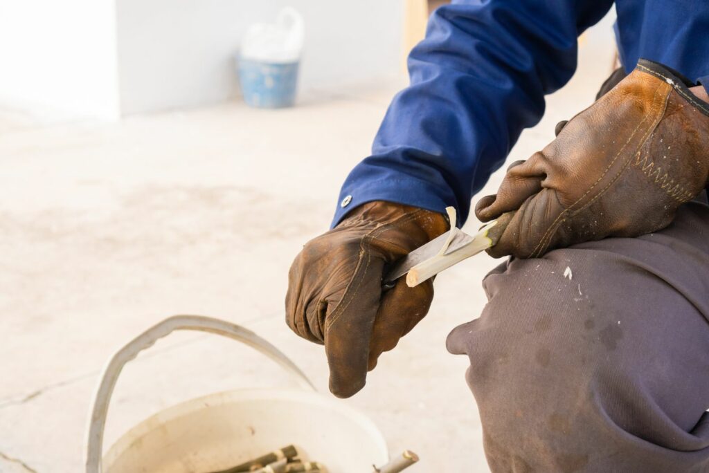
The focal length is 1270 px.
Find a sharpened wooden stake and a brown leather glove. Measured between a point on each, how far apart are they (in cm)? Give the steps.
Sharpened wooden stake: pixel (451, 256), depth ≈ 98.8 cm
Brown leather glove: pixel (356, 289), depth ≈ 102.5 cm
Offset in the image plane ≈ 7.9 cm
Depth offset = 102.5 − 98.8 = 3.7 cm
Distance = √(offset in the image plane² + depth offset²) = √(7.9² + 3.7²) = 8.7 cm
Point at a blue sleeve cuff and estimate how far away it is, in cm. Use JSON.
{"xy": [391, 194], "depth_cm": 109.3}
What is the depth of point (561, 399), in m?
0.907
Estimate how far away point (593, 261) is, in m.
0.956
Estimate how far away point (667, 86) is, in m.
0.960
